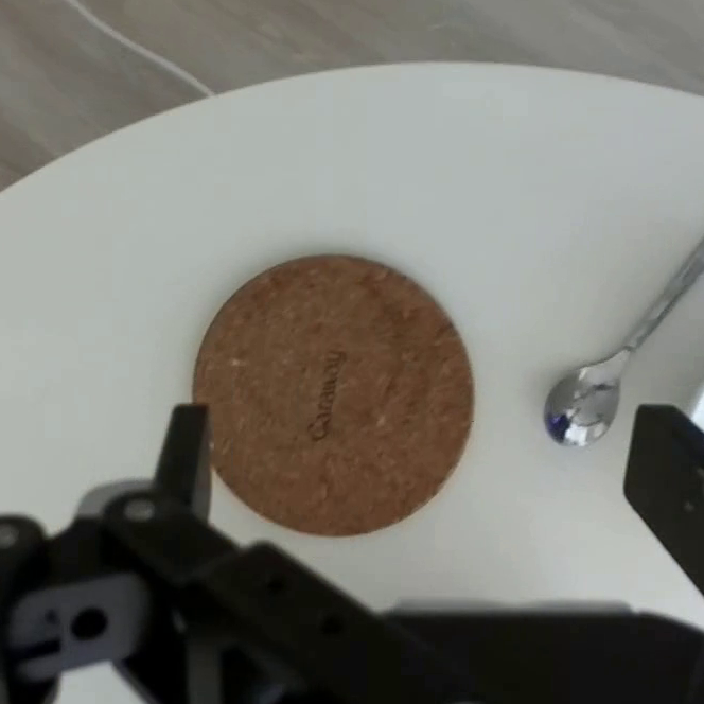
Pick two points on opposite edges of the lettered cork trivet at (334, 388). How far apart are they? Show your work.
Real size ≈ 18.1 cm
Edges: (298, 260), (374, 529)
Size in the image = √((374 − 298)² + (529 − 260)²) = 280 px
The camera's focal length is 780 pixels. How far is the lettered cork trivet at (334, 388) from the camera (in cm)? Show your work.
Distance from the camera = focal length × real size ÷ size in the image = 780 × 18.1 ÷ 280 = 50.4 cm
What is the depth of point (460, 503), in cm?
49.3
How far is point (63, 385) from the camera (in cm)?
54.8
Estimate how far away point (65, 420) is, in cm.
54.7
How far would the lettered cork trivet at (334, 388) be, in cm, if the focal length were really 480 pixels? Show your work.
Distance from the camera = focal length × real size ÷ size in the image = 480 × 18.1 ÷ 280 = 31.0 cm
